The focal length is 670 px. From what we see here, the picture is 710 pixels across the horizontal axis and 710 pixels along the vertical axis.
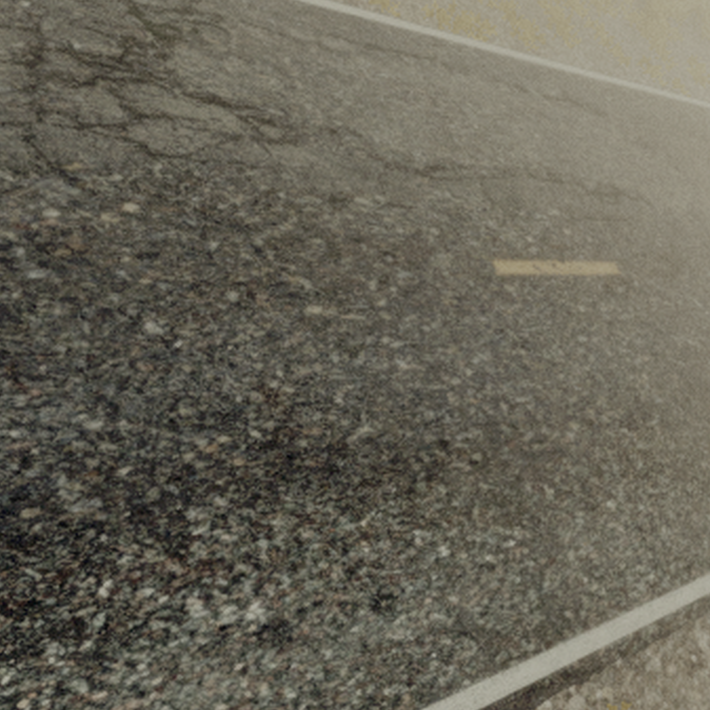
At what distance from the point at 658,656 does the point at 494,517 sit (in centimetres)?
213

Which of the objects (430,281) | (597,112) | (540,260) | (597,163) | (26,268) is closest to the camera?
(26,268)

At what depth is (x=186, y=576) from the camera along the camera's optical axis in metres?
4.23

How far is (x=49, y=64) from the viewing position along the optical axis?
5.71 meters

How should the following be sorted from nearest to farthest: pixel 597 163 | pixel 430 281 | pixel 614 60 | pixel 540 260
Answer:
pixel 430 281 → pixel 540 260 → pixel 597 163 → pixel 614 60

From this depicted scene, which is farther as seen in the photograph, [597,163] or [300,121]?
[597,163]

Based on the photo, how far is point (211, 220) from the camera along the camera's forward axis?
5.61m

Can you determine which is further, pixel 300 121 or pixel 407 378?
pixel 300 121

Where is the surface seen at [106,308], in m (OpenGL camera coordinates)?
(-1.67, 0.30, -4.84)

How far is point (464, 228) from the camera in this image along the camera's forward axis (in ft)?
22.9

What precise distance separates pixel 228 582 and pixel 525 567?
8.10 feet

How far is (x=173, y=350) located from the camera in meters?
4.90

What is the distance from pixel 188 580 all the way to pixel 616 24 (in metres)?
12.3

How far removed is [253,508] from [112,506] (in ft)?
2.89

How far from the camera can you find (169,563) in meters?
4.23

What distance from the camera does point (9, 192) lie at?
16.3ft

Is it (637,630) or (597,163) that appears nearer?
(637,630)

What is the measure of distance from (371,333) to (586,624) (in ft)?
10.1

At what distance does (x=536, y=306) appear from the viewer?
691cm

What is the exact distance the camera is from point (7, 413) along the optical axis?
4244mm

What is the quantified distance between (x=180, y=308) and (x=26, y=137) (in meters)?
1.66

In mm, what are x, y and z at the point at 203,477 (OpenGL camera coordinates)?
(-987, -827, -4563)

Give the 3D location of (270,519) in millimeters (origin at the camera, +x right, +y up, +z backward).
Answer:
(-557, -1137, -4630)
